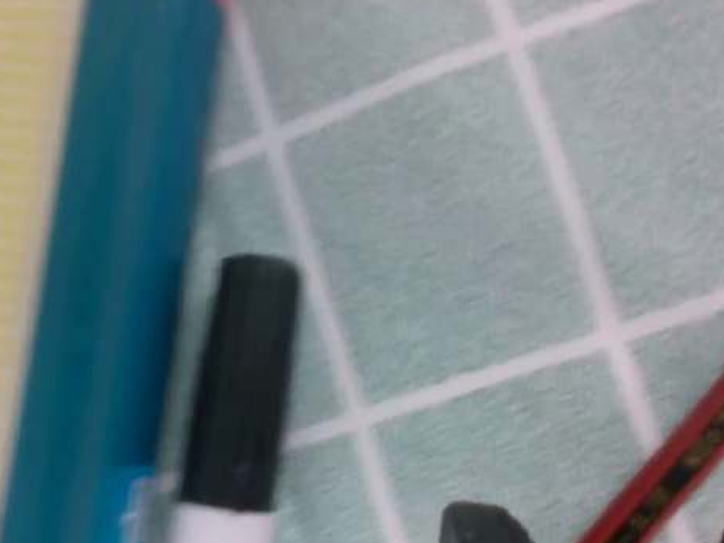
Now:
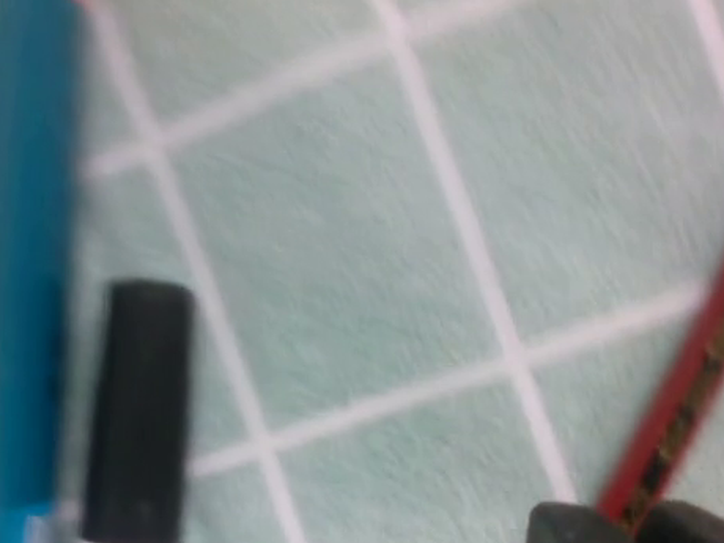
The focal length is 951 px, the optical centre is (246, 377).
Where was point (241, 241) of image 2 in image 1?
[342, 223]
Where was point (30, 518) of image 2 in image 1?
[135, 481]
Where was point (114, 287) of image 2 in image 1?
[226, 262]
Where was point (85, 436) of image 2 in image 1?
[188, 408]
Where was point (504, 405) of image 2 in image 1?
[602, 380]
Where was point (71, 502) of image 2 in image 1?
[171, 474]
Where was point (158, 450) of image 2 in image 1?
[262, 416]
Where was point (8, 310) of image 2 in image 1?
[128, 274]
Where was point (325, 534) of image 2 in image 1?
[421, 507]
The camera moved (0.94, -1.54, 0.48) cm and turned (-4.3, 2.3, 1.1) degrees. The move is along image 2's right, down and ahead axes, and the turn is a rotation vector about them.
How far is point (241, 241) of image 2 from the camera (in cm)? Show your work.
Same point in image 1: (342, 223)
Lens distortion: small
Corrected for the turn = (342, 223) rotated by (4.3, -2.3, -1.1) degrees = (301, 148)
Shift in y = 148 - 241 = -93 px
Pixels from centre = 148 - 377 = -229 px
Depth = (focal length · move down - pixels from centre · move ahead) / shift = (951 · (-1.54) - (-229) · 0.48) / (-93) = (-1464.54 - (-109.92)) / (-93) = -1354.62 / (-93) = 14.6 cm
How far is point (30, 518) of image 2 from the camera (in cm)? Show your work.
Same point in image 1: (135, 481)
Lens distortion: small
Corrected for the turn = (135, 481) rotated by (4.3, -2.3, -1.1) degrees = (98, 412)
Shift in y = 412 - 518 = -106 px
Pixels from centre = 412 - 377 = 35 px
Depth = (focal length · move down - pixels from centre · move ahead) / shift = (951 · (-1.54) - 35 · 0.48) / (-106) = (-1464.54 - 16.8) / (-106) = -1481.34 / (-106) = 14.0 cm
